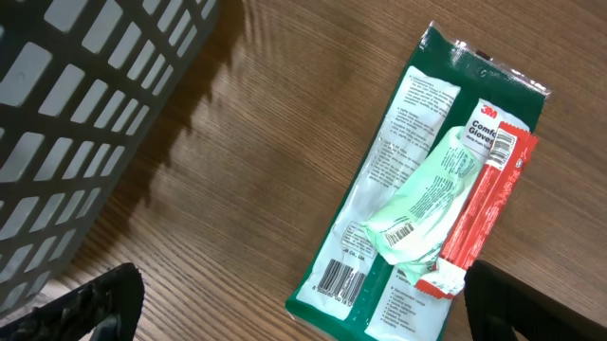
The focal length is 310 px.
Need depth of the flat green package seen at (427, 199) from the camera. Report lengths in meters. 0.250 metres
Gripper needs to go left or right to reach the flat green package seen at (427, 199)? right
